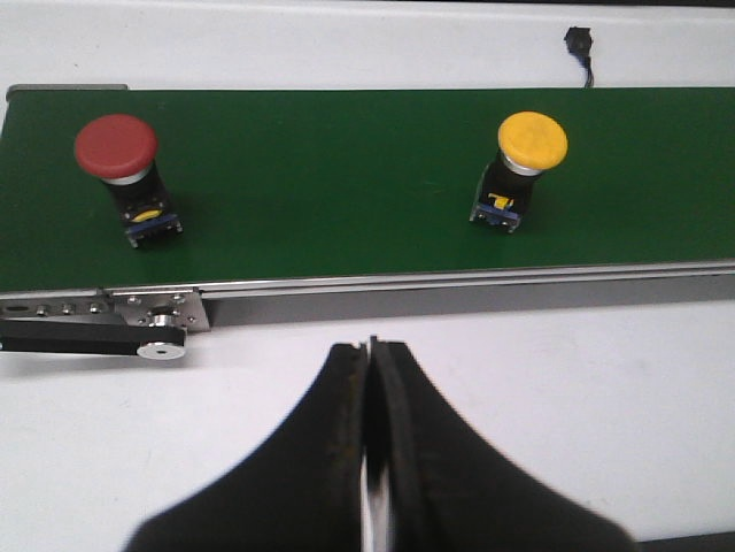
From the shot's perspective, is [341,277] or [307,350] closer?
[341,277]

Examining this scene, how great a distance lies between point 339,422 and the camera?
0.09 metres

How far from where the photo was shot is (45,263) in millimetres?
325

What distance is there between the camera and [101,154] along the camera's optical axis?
0.901 ft

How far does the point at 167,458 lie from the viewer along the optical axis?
348 millimetres

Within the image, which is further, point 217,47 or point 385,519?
point 217,47

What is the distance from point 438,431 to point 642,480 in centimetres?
35.3

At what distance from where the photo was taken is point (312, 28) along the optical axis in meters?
0.53

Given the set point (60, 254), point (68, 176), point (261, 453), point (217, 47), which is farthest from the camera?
point (217, 47)

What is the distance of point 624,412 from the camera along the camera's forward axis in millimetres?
388

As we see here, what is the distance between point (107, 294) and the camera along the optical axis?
1.068 ft

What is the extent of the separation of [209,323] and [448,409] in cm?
32.6

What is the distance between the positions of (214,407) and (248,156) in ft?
0.54

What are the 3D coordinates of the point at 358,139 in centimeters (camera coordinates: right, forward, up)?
(-0.7, 38.9, 7.7)

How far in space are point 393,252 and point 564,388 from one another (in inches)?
6.23

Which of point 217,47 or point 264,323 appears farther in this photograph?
point 217,47

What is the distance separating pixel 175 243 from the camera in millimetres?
340

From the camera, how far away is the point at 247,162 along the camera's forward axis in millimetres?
373

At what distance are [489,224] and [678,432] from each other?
19.2 cm

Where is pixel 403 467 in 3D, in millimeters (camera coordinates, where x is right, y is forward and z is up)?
(5, 74, -28)

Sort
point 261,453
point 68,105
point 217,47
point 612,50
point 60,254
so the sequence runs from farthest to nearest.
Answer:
point 612,50 > point 217,47 > point 68,105 > point 60,254 > point 261,453

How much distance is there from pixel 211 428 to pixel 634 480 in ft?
0.90

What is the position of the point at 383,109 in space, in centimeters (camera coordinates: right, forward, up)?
(1.0, 40.4, 10.1)
